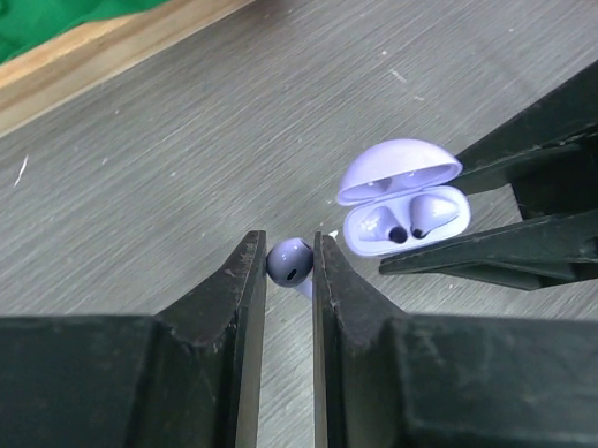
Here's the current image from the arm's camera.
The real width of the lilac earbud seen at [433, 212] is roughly 1.6 centimetres.
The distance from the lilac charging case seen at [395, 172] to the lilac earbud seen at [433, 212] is 2.1 centimetres.
